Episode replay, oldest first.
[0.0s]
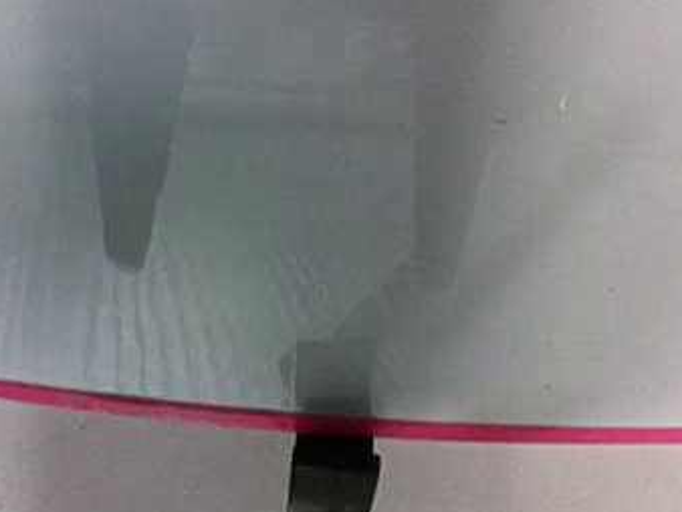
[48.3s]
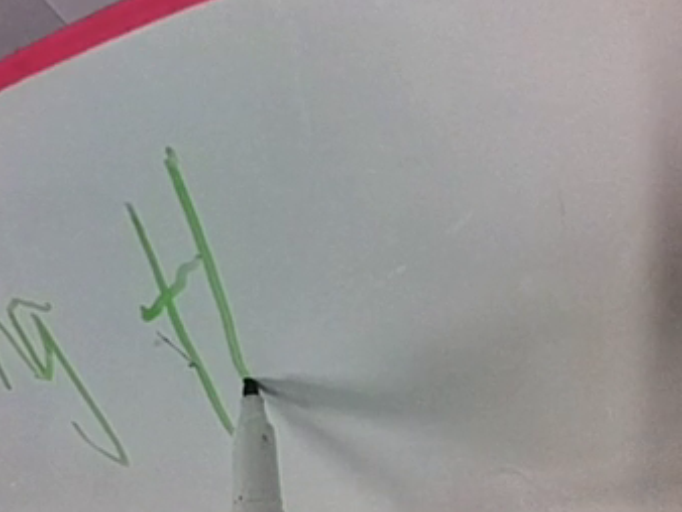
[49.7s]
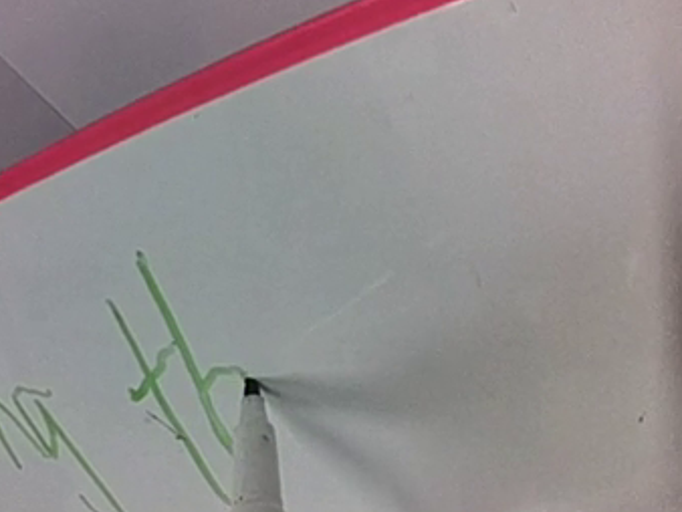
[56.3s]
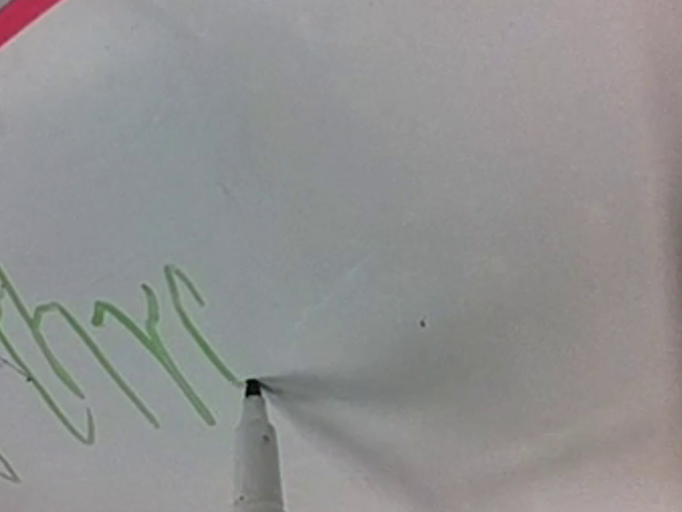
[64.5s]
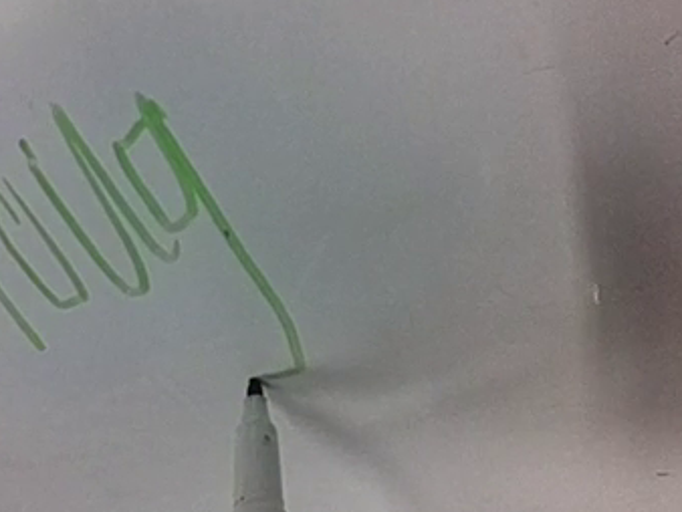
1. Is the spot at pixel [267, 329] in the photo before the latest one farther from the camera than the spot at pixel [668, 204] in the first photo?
Yes
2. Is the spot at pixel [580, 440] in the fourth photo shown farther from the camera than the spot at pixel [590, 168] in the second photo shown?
Yes
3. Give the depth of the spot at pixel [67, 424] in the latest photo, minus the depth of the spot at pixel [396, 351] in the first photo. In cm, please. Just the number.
7.0
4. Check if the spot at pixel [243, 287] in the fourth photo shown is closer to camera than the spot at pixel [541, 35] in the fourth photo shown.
No
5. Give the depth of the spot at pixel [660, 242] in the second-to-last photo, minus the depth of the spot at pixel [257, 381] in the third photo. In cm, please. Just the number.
-3.7
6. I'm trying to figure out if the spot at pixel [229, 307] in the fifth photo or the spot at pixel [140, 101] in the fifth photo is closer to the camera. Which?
spot at pixel [140, 101] in the fifth photo
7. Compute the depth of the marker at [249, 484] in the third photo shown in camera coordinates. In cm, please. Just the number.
11.7
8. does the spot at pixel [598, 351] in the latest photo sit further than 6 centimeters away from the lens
Yes
